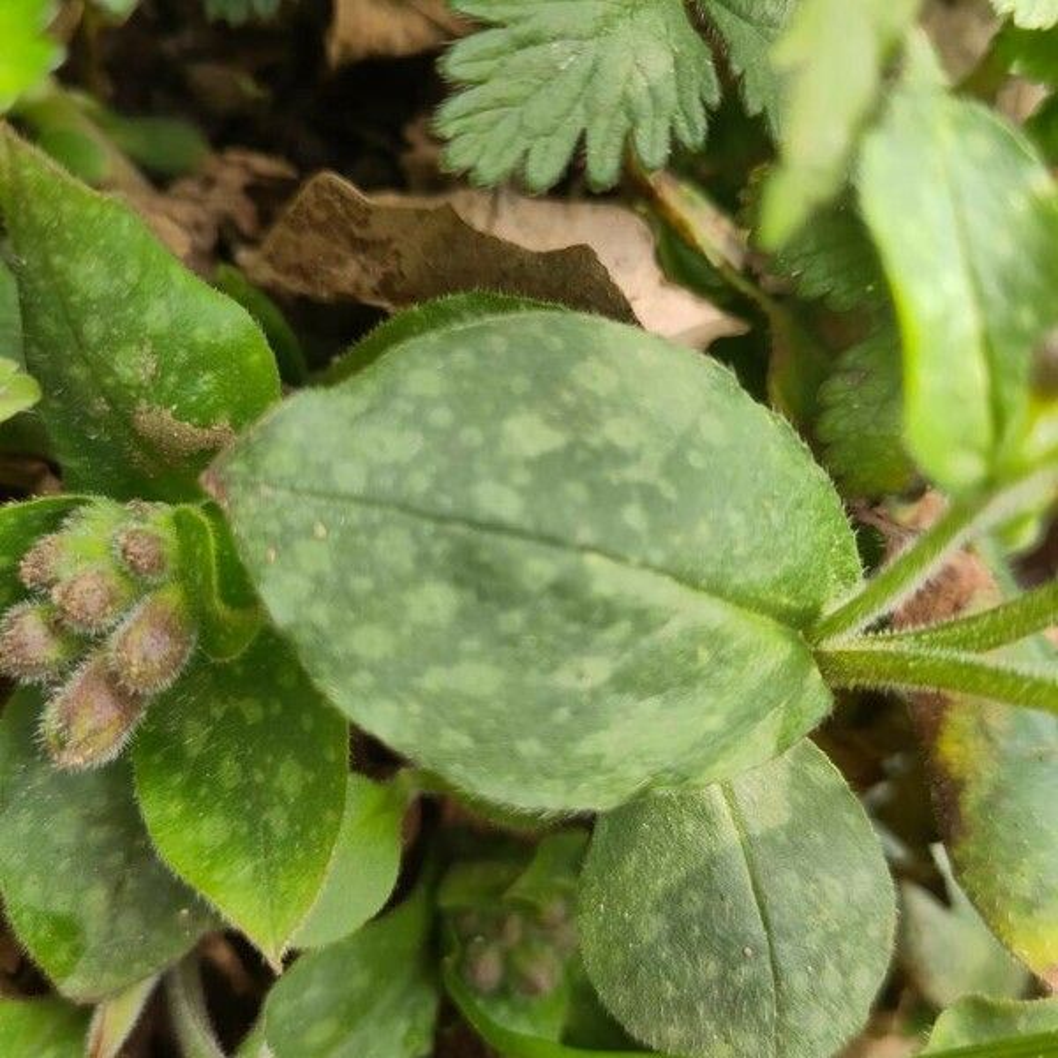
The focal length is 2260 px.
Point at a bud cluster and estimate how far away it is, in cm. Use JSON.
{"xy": [517, 949], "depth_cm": 26.9}
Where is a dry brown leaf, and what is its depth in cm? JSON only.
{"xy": [476, 256], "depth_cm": 26.5}
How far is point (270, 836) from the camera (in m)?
0.233
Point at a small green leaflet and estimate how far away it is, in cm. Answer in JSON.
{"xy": [543, 554], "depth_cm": 20.6}
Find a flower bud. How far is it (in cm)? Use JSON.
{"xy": [89, 718], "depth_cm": 22.6}
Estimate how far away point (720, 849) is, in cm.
24.5
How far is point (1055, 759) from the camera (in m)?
0.260
